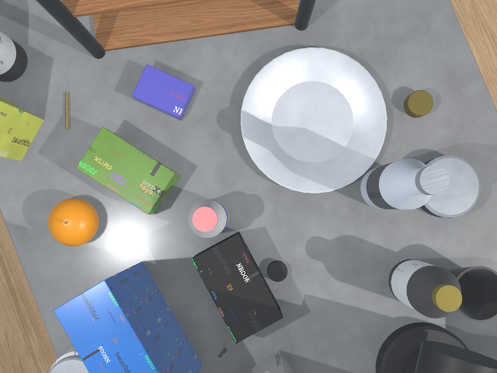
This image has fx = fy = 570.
**Question:** Which is closest to the camera between the bottle at <403, 184> and the box at <128, 172>?
**Answer:** the bottle

**Question:** Can you estimate how far point <206, 273> is from the cup at <477, 293>?
**Answer:** about 37.5 cm

**Question:** Compare the depth of the cup at <477, 293> and point <95, 339>; which is closer to the camera?
**Answer:** point <95, 339>

**Question:** What is the distance between the camera and point <384, 212>?
**Answer:** about 80.5 cm

**Question:** How far is point <401, 350> from me, looking through this camera?
**Answer:** about 76.2 cm

